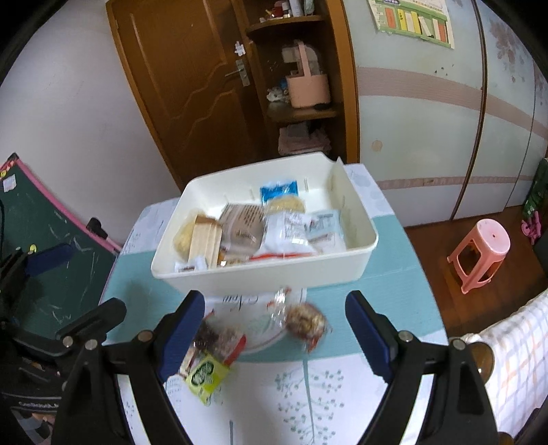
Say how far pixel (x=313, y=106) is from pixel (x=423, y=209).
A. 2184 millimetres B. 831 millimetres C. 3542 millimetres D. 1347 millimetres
B
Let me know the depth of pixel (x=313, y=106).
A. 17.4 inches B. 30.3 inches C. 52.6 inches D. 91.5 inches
B
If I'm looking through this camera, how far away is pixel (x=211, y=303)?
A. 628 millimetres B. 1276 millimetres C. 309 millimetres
C
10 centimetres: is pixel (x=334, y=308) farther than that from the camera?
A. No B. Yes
B
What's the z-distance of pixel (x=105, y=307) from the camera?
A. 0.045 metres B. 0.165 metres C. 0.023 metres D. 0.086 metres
D
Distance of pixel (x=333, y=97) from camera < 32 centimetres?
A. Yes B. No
B
